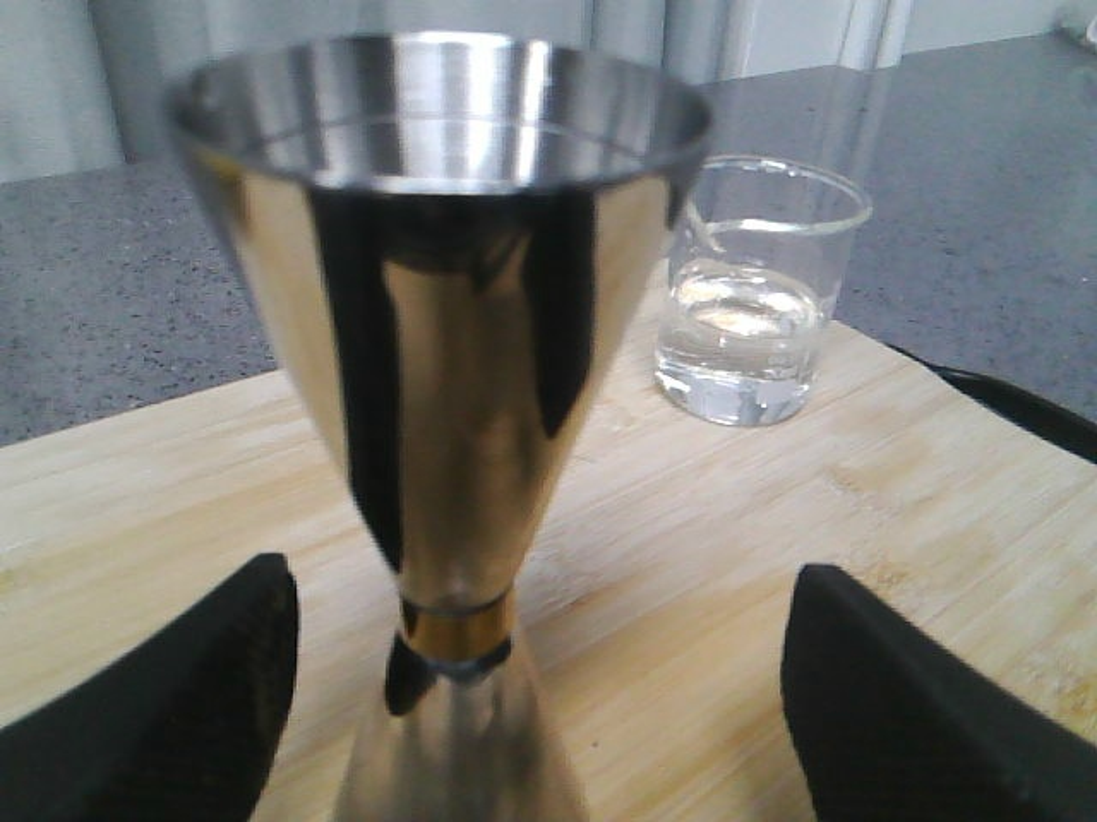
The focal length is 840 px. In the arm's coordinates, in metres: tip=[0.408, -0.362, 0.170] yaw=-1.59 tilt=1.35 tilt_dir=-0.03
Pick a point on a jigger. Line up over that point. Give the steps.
Jigger: at (451, 411)
Going straight down, the gripper lands at: (533, 711)
Gap right in the image ~ -0.014 m
Gap up in the image ~ -0.021 m, after correcting for the viewing angle (in raw pixels, the point is above the landing spot)
Image right, in the arm's axes = (cos(yaw), sin(yaw)) = (cos(-1.59), sin(-1.59)) = (-0.019, -1.000)
Image up, in the arm's axes = (-sin(yaw), cos(yaw)) = (1.000, -0.019)
Move = gap right * image right + gap up * image up = -0.014 * (-0.019, -1.000) + (-0.021) * (1.000, -0.019) = (-0.021, 0.014) m
Goal = tip + move = (0.408, -0.362) + (-0.021, 0.014) = (0.387, -0.348) m
Distance to move = sqrt((-0.021)**2 + 0.014**2) = 0.025 m
Already lined up (within 0.02 m)? 0.025 >= 0.02, so no
